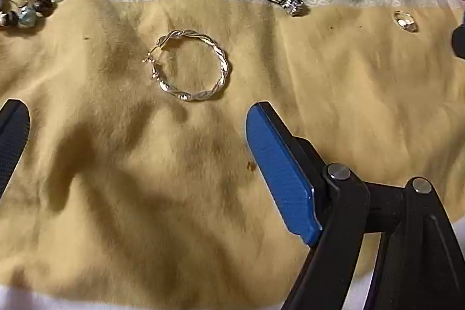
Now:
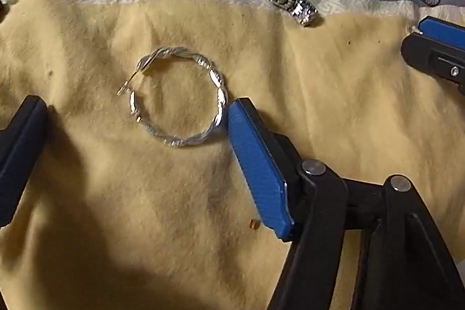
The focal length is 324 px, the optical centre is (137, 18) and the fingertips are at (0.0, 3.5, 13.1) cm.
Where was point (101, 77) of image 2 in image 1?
[130, 51]
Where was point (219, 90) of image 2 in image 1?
[221, 61]
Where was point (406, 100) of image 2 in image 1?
[383, 74]
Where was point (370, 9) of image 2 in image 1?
[354, 1]
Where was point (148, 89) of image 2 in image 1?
[166, 60]
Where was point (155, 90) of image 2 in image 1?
[171, 60]
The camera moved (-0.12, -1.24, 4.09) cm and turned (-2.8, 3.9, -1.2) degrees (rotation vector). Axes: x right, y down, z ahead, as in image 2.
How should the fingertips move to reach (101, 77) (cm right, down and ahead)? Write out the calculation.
Same point in image 1: (130, 51)
Lens distortion: small
Without the rotation = (130, 51) rotated by (2.8, -3.9, 1.2) degrees = (107, 35)
Shift in y = 35 - 77 = -42 px
Pixels from centre = 35 - 18 = 17 px
Depth = (focal length × move down - pixels from centre × move ahead) / shift = (324 × (-1.24) - 17 × 4.09) / (-42) = (-401.76 - 69.53) / (-42) = -471.29 / (-42) = 11.2 cm
Right of the camera = (x - centre x) × depth / focal length = (101 - 137) × 11.2 / 324 = -1.2 cm
Down from the camera = (y - centre y) × depth / focal length = (77 - 18) × 11.2 / 324 = 2.0 cm
From the fingertips = (right, down, depth) - fingertips = (-1.2, 2.0, 11.2) - (0.0, 3.5, 13.1) = (-1.2, -1.5, -1.9) cm
Would the fingertips close on that exact spot? no
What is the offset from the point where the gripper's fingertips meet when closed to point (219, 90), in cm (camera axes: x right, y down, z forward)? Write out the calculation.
Same point in image 1: (221, 61)
Lens distortion: small
Without the rotation = (221, 61) rotated by (2.8, -3.9, 1.2) degrees = (197, 46)
Shift in y = 46 - 90 = -44 px
Pixels from centre = 46 - 18 = 28 px
Depth = (focal length × move down - pixels from centre × move ahead) / shift = (324 × (-1.24) - 28 × 4.09) / (-44) = (-401.76 - 114.52) / (-44) = -516.28 / (-44) = 11.7 cm
Right of the camera = (x - centre x) × depth / focal length = (219 - 137) × 11.7 / 324 = 3.0 cm
Down from the camera = (y - centre y) × depth / focal length = (90 - 18) × 11.7 / 324 = 2.6 cm
From the fingertips = (right, down, depth) - fingertips = (3.0, 2.6, 11.7) - (0.0, 3.5, 13.1) = (3.0, -0.9, -1.4) cm
Would the fingertips close on that exact spot? maybe
